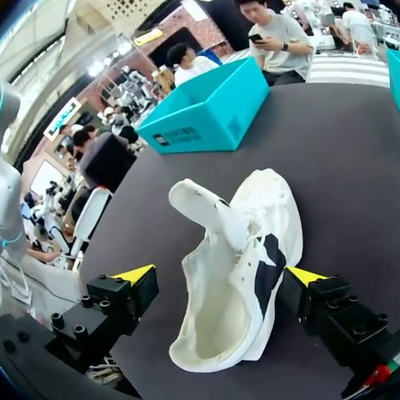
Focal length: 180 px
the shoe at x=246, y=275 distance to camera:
14.1 cm.
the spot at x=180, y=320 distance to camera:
25.7 cm.
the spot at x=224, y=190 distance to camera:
35.4 cm.
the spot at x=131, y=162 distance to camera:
169.0 cm.
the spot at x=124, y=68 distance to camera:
299.4 cm.
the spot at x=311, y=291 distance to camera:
6.2 cm.
